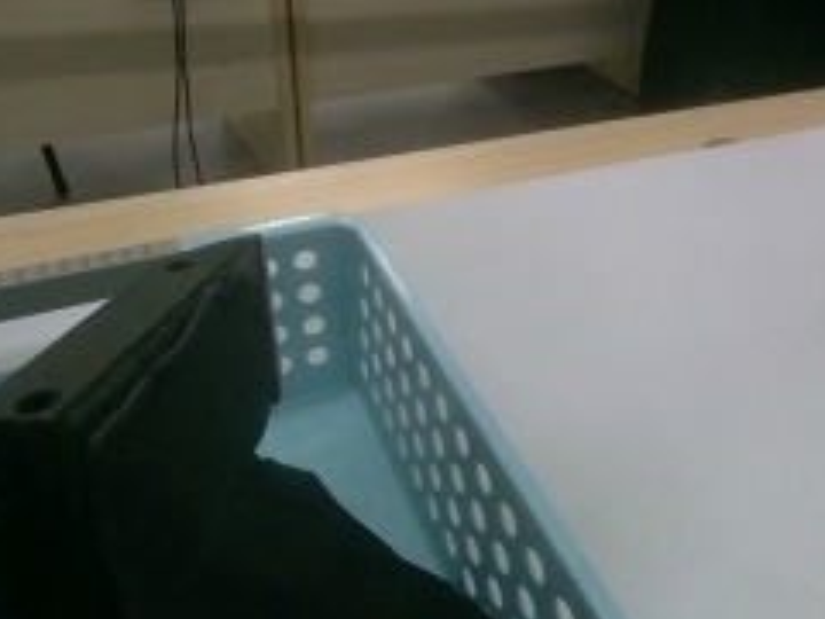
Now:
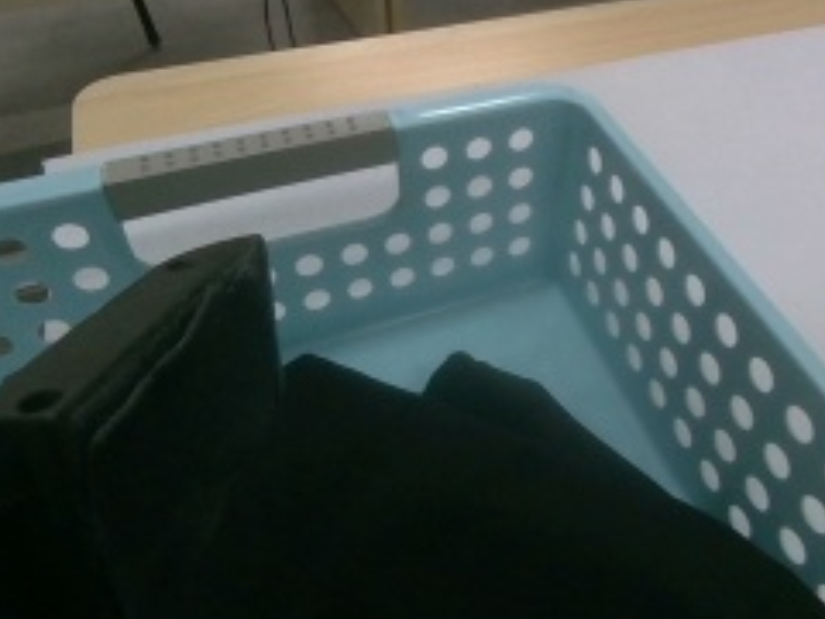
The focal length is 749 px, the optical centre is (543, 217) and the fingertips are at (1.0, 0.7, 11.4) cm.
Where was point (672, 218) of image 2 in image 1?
[407, 317]
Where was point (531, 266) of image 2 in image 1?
[331, 374]
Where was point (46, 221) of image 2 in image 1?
out of view
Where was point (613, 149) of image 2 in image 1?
[373, 263]
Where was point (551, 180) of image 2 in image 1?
[339, 296]
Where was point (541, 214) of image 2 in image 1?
[334, 327]
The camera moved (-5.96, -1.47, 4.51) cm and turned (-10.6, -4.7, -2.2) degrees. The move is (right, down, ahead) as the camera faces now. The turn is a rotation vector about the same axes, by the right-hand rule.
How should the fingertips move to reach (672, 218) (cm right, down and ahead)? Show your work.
In image 1: (407, 317)
Lens distortion: small
With the camera's turn undone = (407, 317) rotated by (10.6, 4.7, 2.2) degrees = (470, 173)
Parallax in x = 470 - 672 = -202 px
Pixels from centre = 470 - 543 = -73 px
Depth = (focal length * move right - pixels from centre * move ahead) / parallax = (749 * (-5.96) - (-73) * 4.51) / (-202) = (-4464.04 - (-329.23)) / (-202) = -4134.81 / (-202) = 20.5 cm
Right of the camera = (x - centre x) * depth / focal length = (672 - 543) * 20.5 / 749 = 3.5 cm
Down from the camera = (y - centre y) * depth / focal length = (218 - 217) * 20.5 / 749 = 0.0 cm
From the fingertips = (right, down, depth) - fingertips = (3.5, 0.0, 20.5) - (1.0, 0.7, 11.4) = (2.5, -0.7, 9.1) cm
Between the fingers? no
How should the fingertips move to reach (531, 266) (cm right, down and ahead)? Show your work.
In image 1: (331, 374)
Lens distortion: small
With the camera's turn undone = (331, 374) rotated by (10.6, 4.7, 2.2) degrees = (397, 225)
Parallax in x = 397 - 531 = -134 px
Pixels from centre = 397 - 543 = -146 px
Depth = (focal length * move right - pixels from centre * move ahead) / parallax = (749 * (-5.96) - (-146) * 4.51) / (-134) = (-4464.04 - (-658.46)) / (-134) = -3805.58 / (-134) = 28.4 cm
Right of the camera = (x - centre x) * depth / focal length = (531 - 543) * 28.4 / 749 = -0.5 cm
Down from the camera = (y - centre y) * depth / focal length = (266 - 217) * 28.4 / 749 = 1.9 cm
From the fingertips = (right, down, depth) - fingertips = (-0.5, 1.9, 28.4) - (1.0, 0.7, 11.4) = (-1.5, 1.2, 17.0) cm
Between the fingers? no
